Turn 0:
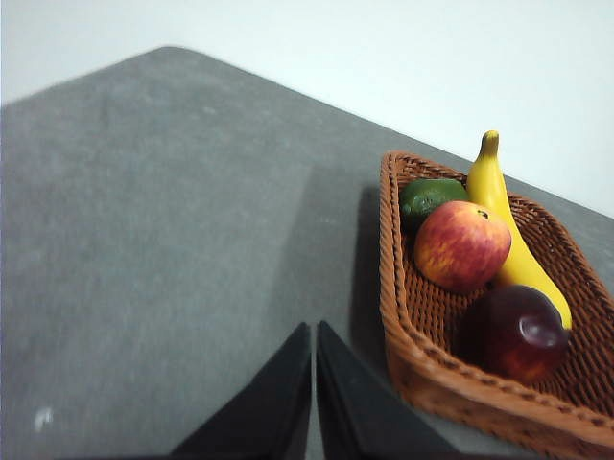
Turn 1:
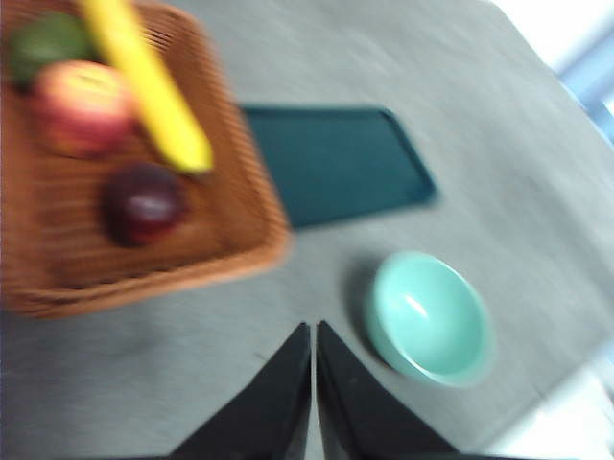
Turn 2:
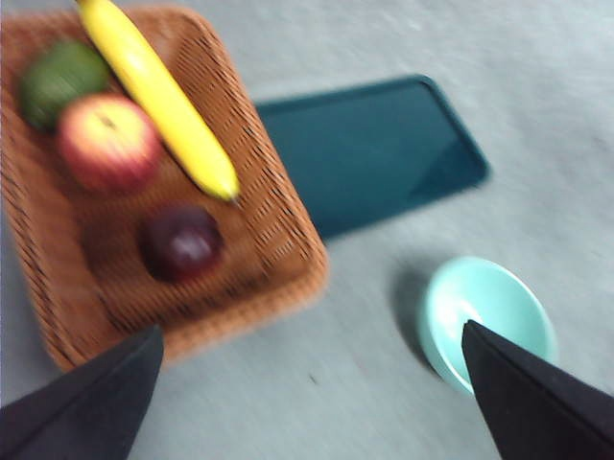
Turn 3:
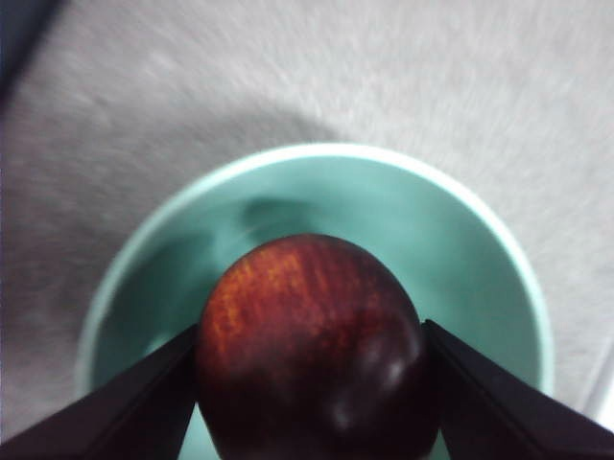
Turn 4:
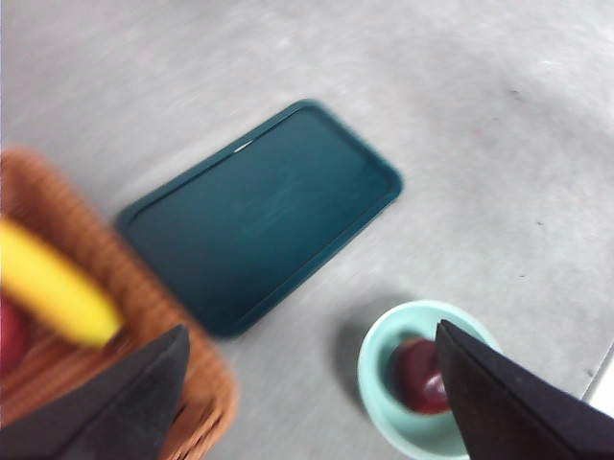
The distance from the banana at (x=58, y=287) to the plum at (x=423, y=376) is 11 inches.
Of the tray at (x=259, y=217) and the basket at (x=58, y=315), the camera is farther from the tray.
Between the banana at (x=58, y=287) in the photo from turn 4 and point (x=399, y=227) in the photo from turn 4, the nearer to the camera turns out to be the banana at (x=58, y=287) in the photo from turn 4.
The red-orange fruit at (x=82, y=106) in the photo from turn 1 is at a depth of 12 inches.
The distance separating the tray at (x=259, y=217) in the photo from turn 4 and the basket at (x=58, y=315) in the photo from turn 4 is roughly 8 inches.
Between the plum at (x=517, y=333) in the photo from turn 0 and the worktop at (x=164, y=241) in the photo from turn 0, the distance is 9 inches.
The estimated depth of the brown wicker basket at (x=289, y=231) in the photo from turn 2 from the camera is 14 inches.
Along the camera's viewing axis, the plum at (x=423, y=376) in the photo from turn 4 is 13 inches out.
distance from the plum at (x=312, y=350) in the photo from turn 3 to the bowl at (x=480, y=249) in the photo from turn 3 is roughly 3 inches
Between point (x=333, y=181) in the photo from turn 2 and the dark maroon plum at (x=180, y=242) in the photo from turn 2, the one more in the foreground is the dark maroon plum at (x=180, y=242) in the photo from turn 2.
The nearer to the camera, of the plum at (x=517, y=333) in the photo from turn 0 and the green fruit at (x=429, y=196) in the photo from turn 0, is the plum.
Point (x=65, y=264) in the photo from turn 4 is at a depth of 14 inches.
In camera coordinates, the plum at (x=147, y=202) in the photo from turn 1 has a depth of 12 inches.
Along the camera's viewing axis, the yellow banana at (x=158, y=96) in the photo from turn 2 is 14 inches out.
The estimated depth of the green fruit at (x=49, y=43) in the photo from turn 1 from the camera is 14 inches.
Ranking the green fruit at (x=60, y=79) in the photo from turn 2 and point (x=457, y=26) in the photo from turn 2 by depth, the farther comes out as point (x=457, y=26) in the photo from turn 2.
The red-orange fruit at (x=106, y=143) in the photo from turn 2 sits 12 inches from the camera.
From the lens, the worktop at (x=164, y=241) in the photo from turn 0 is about 12 inches away.
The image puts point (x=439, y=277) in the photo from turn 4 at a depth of 17 inches.
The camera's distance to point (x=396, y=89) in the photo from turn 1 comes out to 26 inches.
